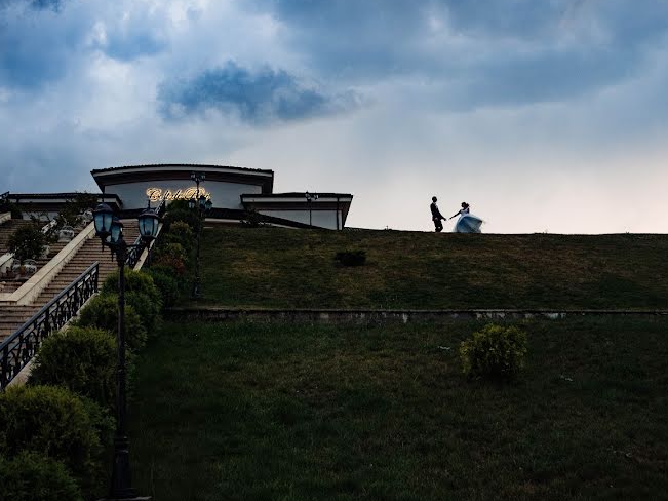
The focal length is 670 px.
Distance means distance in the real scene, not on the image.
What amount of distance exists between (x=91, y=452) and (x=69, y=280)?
1412cm

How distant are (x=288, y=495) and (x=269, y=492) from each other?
0.31m

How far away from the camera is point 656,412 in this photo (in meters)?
11.7

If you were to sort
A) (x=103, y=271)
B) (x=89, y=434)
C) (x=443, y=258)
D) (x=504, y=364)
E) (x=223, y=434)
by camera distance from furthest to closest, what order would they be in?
(x=443, y=258) → (x=103, y=271) → (x=504, y=364) → (x=223, y=434) → (x=89, y=434)

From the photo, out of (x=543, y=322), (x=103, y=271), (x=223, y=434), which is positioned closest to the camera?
(x=223, y=434)

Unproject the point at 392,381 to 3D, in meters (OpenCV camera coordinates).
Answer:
(1.22, 2.72, 13.98)

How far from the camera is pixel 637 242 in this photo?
32.0 meters

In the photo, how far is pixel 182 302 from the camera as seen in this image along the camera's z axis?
21501mm

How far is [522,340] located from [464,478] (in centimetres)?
509

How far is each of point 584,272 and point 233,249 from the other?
1473 cm

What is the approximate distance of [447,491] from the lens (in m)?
9.11

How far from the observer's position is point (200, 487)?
9415 mm

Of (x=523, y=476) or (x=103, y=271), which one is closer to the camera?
(x=523, y=476)

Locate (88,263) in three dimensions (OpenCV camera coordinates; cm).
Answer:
(-851, 45, 2394)

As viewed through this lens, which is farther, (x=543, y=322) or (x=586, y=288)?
(x=586, y=288)

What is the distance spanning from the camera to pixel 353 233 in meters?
32.9

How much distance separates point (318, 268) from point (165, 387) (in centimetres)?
1359

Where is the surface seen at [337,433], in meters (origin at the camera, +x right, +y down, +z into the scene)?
(0.06, 3.10, 11.43)

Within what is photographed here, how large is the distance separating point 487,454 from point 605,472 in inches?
69.5

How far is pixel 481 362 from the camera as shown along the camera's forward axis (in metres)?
13.8

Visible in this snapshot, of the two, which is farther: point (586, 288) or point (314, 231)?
point (314, 231)

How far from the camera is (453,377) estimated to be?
1423 cm

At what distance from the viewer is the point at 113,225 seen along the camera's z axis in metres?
10.5
